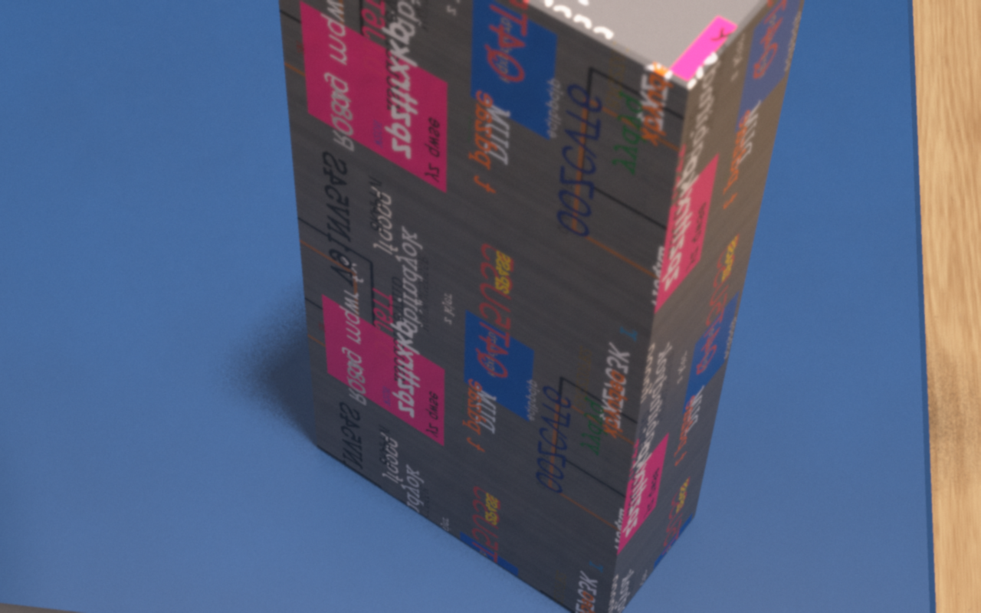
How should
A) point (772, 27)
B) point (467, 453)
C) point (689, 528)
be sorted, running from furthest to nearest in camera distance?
1. point (689, 528)
2. point (467, 453)
3. point (772, 27)

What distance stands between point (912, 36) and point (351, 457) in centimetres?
21.8

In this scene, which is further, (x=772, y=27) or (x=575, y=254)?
(x=575, y=254)

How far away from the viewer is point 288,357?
0.521m

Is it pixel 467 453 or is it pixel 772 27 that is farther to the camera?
pixel 467 453

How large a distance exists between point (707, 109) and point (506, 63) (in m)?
0.036

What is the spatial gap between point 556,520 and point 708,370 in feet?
0.169

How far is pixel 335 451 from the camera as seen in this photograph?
50.0 centimetres

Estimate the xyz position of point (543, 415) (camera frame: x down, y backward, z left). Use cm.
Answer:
(2.3, -42.3, -1.1)

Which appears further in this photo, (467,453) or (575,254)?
(467,453)

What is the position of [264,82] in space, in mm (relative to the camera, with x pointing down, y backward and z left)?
(-64, -575, 64)

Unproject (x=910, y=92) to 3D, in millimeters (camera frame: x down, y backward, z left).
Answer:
(-61, -579, -120)

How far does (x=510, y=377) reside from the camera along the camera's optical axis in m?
0.420

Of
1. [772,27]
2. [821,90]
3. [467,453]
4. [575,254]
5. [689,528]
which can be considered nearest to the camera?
[772,27]

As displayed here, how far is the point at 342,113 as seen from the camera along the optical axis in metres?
0.389

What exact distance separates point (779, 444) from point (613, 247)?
160mm

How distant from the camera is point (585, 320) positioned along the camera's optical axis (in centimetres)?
38.7

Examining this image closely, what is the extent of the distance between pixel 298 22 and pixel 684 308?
0.297ft

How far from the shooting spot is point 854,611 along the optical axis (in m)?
0.482

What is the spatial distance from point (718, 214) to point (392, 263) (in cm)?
7.7

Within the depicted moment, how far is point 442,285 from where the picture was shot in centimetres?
41.1

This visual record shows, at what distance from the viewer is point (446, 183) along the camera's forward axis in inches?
15.11

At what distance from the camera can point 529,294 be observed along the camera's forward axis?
393 mm
